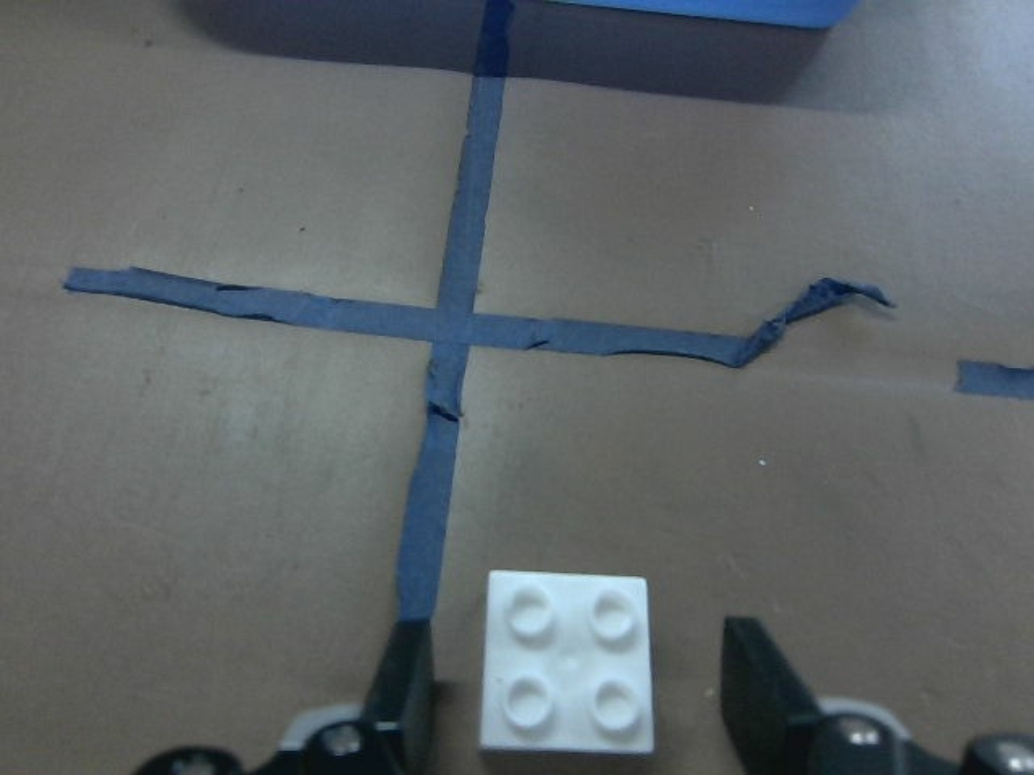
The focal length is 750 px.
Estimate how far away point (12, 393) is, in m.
0.183
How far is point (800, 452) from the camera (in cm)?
18.9
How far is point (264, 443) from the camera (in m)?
0.181
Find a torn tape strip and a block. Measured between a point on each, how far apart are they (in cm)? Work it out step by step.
Torn tape strip: at (999, 380), depth ~ 20.2 cm
Block: at (566, 633), depth ~ 14.7 cm
Offset across the image ~ 13.0 cm
Depth offset = 20.2 - 14.7 = 5.5 cm
Straight-line distance = sqrt(offset across the image**2 + depth offset**2) = sqrt(13.0**2 + 5.5**2) = 14.1 cm
